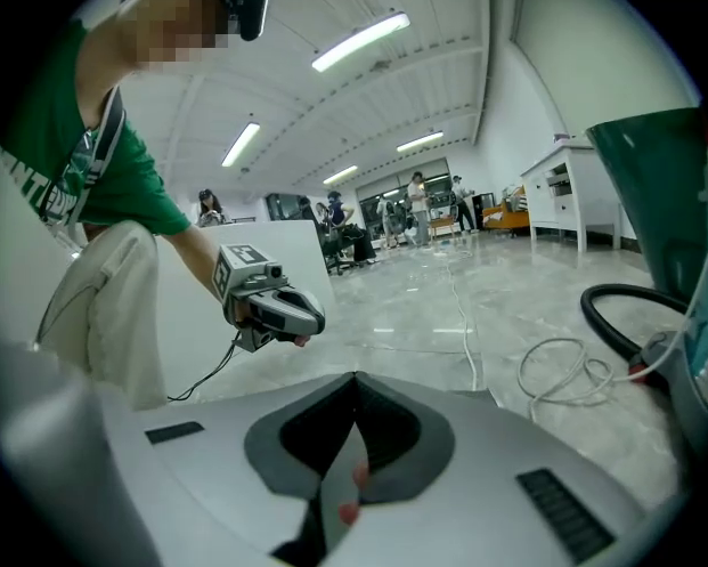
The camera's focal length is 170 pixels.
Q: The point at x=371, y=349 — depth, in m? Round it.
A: 0.48m
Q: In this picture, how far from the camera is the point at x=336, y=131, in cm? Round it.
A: 297cm
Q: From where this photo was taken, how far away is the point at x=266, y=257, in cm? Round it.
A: 26cm
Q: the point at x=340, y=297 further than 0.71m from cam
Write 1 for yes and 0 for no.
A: 1
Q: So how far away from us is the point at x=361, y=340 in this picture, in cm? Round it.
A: 55cm
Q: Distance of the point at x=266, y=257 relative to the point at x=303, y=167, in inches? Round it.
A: 200in
